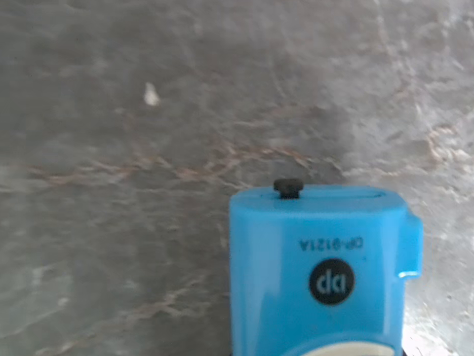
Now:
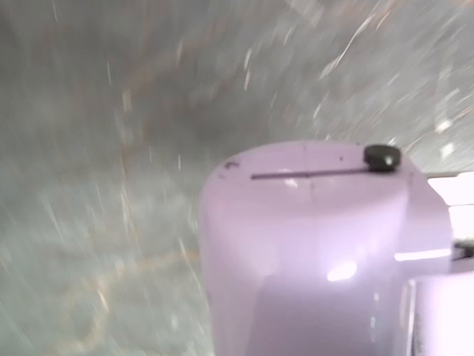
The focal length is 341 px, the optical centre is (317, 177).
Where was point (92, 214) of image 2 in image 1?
out of view
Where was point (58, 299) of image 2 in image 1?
out of view
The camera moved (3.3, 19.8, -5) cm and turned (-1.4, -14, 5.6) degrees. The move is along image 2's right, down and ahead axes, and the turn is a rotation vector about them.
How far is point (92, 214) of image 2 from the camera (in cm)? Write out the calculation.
Same point in image 1: out of view, so can't triangulate
Depth ≈ 17.8 cm
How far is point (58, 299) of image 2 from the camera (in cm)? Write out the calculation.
Same point in image 1: out of view, so can't triangulate
Depth ≈ 18.6 cm
